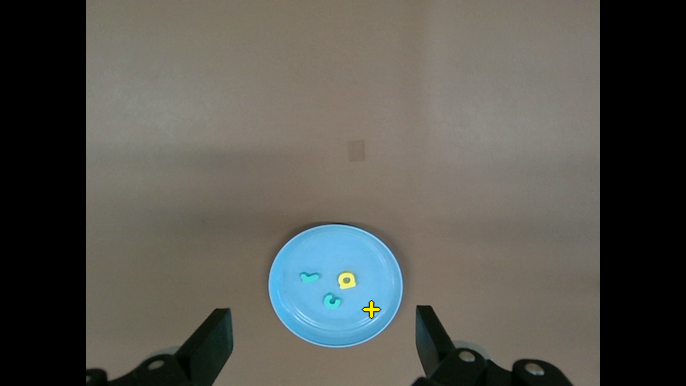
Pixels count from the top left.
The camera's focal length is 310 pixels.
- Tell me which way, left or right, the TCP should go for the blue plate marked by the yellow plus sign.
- right
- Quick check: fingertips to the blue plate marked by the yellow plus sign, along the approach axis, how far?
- 30.5cm
